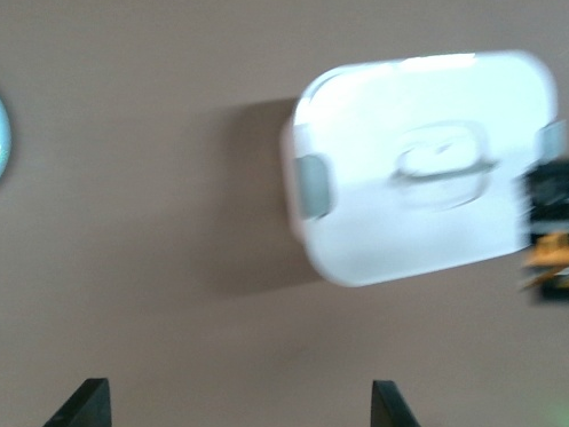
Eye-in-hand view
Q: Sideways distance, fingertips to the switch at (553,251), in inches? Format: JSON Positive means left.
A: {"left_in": -5.8}
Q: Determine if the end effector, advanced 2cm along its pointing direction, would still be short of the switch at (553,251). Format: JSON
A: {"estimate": true}
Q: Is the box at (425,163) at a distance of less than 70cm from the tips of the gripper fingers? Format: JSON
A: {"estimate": true}
